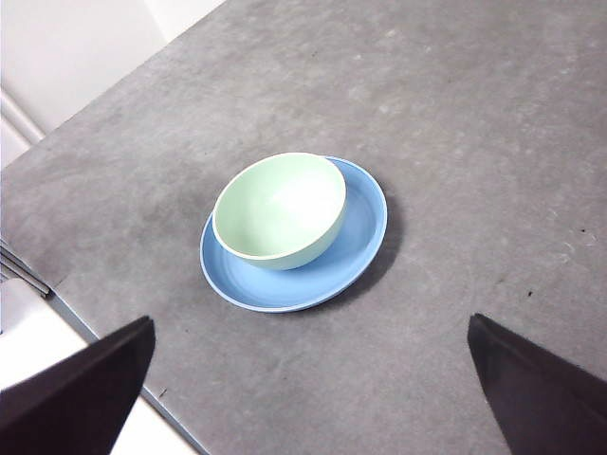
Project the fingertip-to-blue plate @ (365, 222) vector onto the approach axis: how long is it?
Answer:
I'd say 12.1 inches.
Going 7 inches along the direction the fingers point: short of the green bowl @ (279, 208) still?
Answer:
yes
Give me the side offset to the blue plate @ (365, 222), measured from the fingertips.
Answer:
About 2.2 inches to the right, I think.
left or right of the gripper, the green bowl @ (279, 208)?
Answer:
Looks like left.
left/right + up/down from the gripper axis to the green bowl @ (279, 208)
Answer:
Move the gripper 1.4 inches to the left and 3.2 inches down.
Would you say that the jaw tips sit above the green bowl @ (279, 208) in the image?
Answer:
No.
